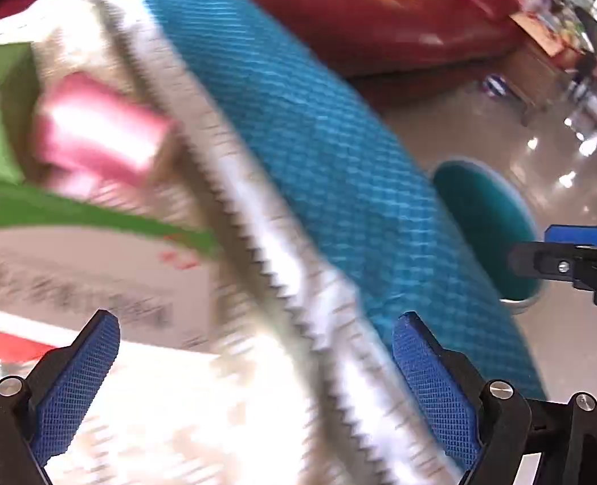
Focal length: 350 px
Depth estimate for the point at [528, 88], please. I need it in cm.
About 150.6 cm.
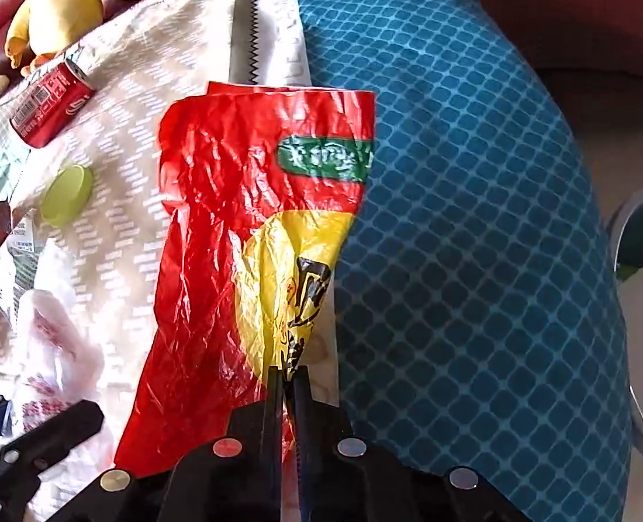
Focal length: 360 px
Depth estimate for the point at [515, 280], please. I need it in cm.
About 14.0 cm.
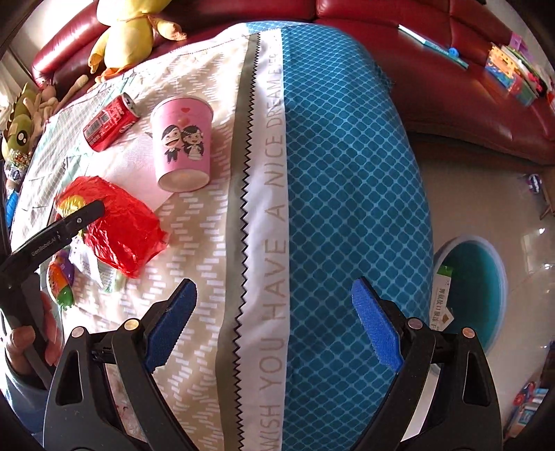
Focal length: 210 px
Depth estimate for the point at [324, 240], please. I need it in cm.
About 18.6 cm.
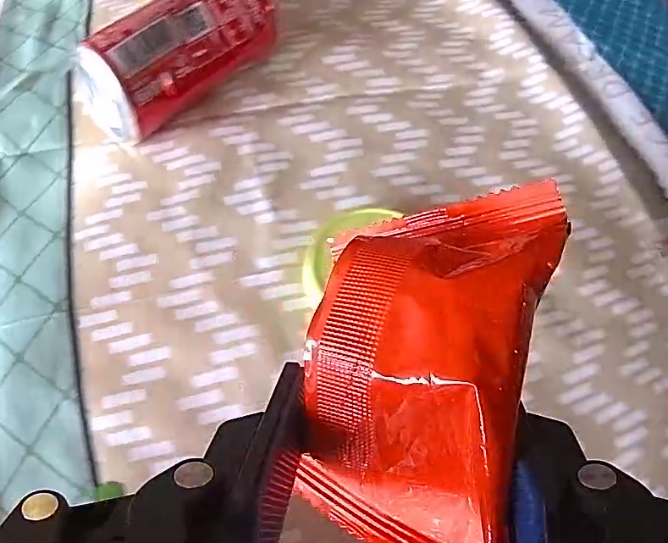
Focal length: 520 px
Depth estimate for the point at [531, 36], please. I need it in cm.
About 29.7 cm.
